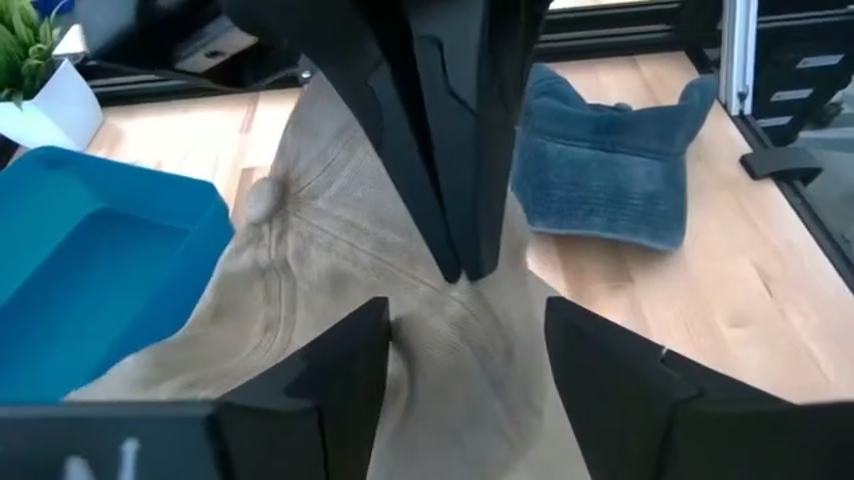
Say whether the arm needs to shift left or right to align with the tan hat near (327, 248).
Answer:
left
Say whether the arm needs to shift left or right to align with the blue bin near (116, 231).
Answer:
left
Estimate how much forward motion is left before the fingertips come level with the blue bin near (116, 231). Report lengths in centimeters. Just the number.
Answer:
26.1
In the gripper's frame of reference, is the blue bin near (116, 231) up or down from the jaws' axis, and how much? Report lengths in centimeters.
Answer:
6.3 down
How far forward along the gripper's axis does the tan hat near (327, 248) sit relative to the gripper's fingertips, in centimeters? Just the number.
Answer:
2.7
